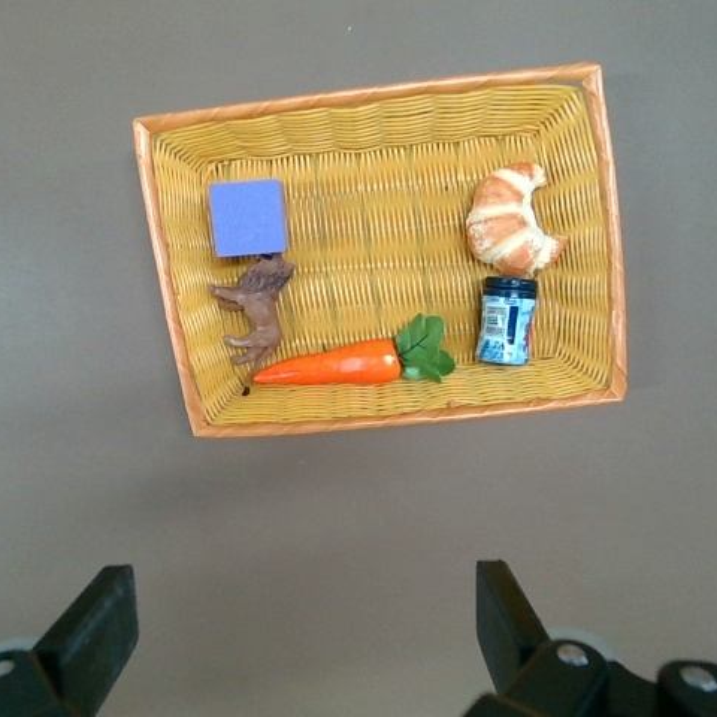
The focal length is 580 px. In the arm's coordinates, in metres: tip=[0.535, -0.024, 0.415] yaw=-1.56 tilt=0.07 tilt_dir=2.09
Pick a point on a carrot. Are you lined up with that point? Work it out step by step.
Carrot: at (330, 363)
Going straight down, the gripper lands at: (357, 363)
Offset right in the image ≈ -0.025 m
Offset up in the image ≈ -0.001 m
Image right, in the arm's axes = (cos(yaw), sin(yaw)) = (cos(-1.56), sin(-1.56)) = (0.011, -1.000)
Image up, in the arm's axes = (-sin(yaw), cos(yaw)) = (1.000, 0.011)
Move = offset right · image right + offset up · image up = -0.025 · (0.011, -1.000) + (-0.001) · (1.000, 0.011) = (-0.001, 0.025) m
New position = tip + move = (0.535, -0.024) + (-0.001, 0.025) = (0.534, 0.001) m
Length of the move = √((-0.001)² + 0.025²) = 0.025 m
Lined up (within 0.02 m)? 0.025 ≥ 0.02, so no
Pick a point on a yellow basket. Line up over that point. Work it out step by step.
Yellow basket: at (172, 269)
Going straight down, the gripper lands at: (357, 363)
Offset right in the image ≈ -0.159 m
Offset up in the image ≈ 0.088 m
Image right, in the arm's axes = (cos(yaw), sin(yaw)) = (cos(-1.56), sin(-1.56)) = (0.011, -1.000)
Image up, in the arm's axes = (-sin(yaw), cos(yaw)) = (1.000, 0.011)
Move = offset right · image right + offset up · image up = -0.159 · (0.011, -1.000) + 0.088 · (1.000, 0.011) = (0.086, 0.160) m
New position = tip + move = (0.535, -0.024) + (0.086, 0.160) = (0.621, 0.136) m
Length of the move = √(0.086² + 0.160²) = 0.182 m
Already lined up (within 0.02 m)? 0.182 ≥ 0.02, so no
